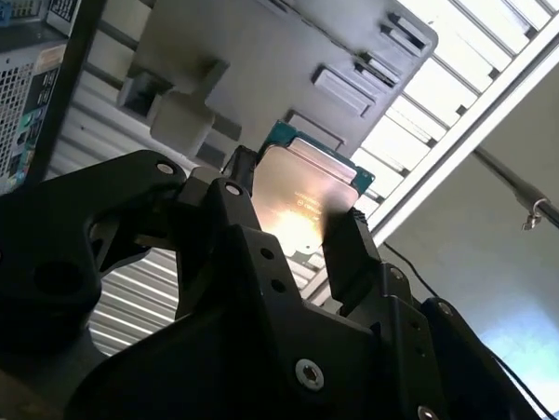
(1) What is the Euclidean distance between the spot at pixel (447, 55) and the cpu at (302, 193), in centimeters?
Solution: 26.5 cm
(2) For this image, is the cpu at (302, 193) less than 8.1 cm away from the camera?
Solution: no
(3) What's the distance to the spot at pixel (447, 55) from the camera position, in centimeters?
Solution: 32.3 cm
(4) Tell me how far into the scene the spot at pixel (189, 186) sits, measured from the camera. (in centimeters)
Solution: 11.0 cm
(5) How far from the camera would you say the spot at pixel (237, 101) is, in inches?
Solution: 13.4 in
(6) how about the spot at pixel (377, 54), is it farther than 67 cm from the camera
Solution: no
